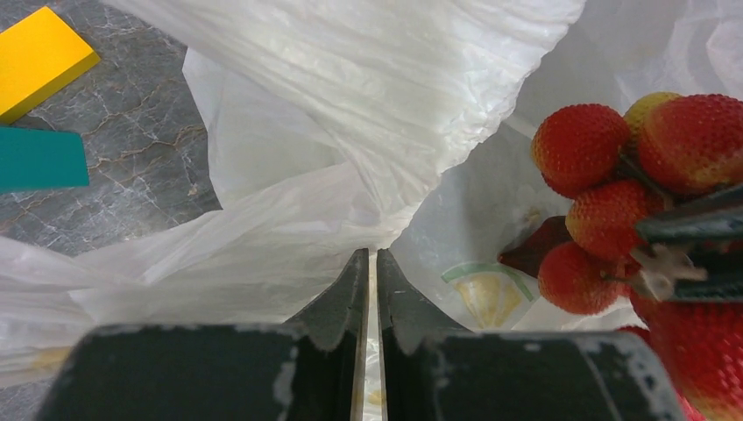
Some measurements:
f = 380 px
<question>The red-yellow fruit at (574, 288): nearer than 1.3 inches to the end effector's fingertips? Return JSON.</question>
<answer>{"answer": false}</answer>
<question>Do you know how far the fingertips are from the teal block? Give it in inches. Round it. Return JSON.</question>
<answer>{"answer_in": 6}</answer>
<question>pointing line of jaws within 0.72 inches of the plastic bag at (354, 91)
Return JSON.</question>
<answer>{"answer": false}</answer>
